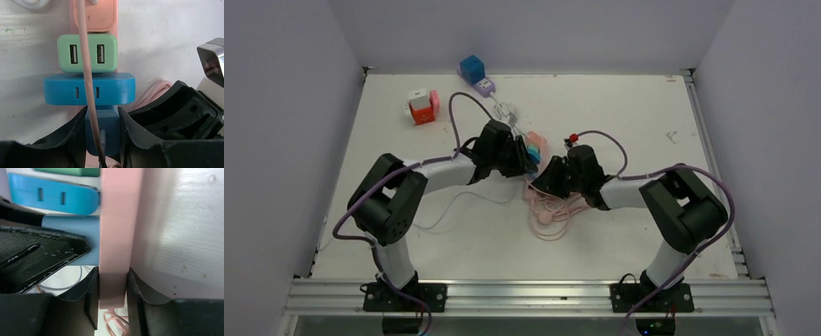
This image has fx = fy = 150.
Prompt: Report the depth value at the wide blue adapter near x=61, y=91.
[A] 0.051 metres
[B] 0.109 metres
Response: [B] 0.109 metres

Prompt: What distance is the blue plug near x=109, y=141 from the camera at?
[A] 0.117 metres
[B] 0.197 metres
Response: [A] 0.117 metres

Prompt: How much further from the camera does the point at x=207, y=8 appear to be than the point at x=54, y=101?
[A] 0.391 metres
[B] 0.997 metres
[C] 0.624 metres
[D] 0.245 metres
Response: [D] 0.245 metres

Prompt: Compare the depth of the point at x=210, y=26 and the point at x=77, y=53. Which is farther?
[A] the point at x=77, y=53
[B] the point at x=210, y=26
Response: [B] the point at x=210, y=26

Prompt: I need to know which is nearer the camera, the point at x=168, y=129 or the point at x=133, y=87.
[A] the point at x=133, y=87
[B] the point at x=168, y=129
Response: [A] the point at x=133, y=87

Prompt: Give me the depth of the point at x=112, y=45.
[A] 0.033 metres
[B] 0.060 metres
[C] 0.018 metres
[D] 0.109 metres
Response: [D] 0.109 metres

